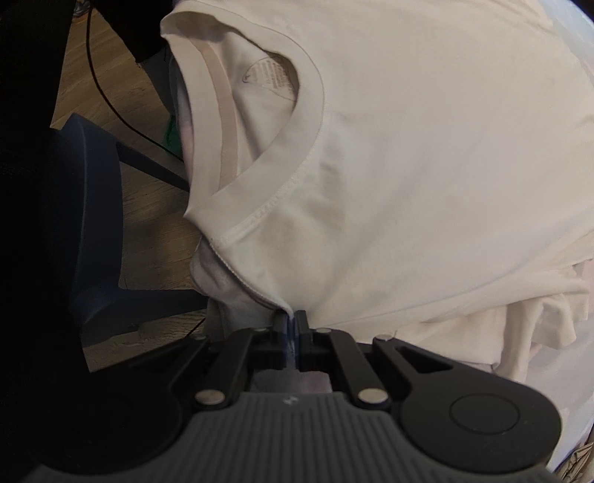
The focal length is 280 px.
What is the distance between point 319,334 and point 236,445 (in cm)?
6.0

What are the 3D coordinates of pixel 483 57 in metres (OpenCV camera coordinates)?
(0.170, -0.175, 0.164)

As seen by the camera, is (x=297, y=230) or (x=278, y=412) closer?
(x=278, y=412)

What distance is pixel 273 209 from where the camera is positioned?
0.135 meters

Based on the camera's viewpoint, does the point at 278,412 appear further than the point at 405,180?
No

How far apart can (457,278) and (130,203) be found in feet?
2.798

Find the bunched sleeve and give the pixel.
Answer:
(538,308)

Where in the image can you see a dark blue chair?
[89, 208]

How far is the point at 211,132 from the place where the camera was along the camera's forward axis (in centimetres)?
14.8

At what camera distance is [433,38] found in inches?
6.47

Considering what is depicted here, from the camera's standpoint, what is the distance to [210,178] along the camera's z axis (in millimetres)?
140

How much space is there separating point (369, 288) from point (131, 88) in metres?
1.091

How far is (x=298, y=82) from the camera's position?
152mm

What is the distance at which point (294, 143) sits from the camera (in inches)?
5.67

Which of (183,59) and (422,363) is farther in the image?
(183,59)

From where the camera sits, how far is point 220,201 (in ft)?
0.411

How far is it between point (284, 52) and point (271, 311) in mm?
165

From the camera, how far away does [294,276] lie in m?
0.137

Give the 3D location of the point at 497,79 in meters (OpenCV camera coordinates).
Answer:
(0.177, -0.151, 0.163)
